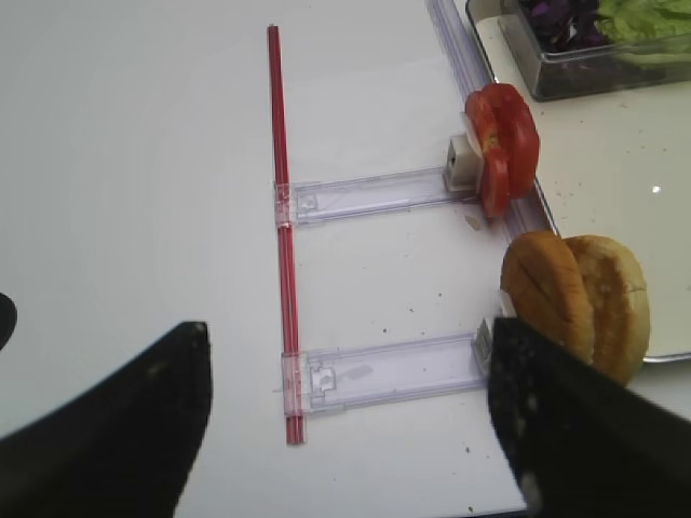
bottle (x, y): Bottle not found.
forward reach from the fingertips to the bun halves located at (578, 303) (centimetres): 11.9
